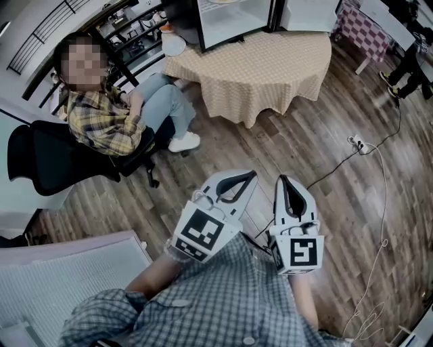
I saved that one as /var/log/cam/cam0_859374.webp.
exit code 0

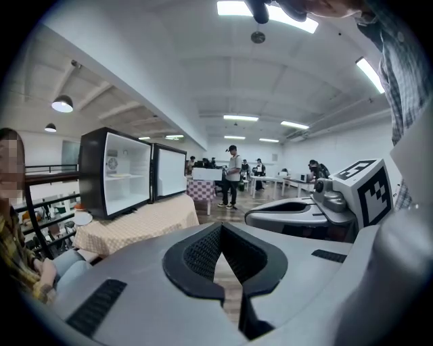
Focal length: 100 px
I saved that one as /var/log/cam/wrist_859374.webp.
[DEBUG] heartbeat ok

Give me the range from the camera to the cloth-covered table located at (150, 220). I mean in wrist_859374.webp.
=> Estimated at 1.6 ft.
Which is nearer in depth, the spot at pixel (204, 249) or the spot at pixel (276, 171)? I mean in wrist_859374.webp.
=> Should be the spot at pixel (204, 249).
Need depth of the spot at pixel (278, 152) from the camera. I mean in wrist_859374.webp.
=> Around 15.1 ft.
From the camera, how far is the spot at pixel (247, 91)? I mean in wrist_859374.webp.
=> 7.2 ft.
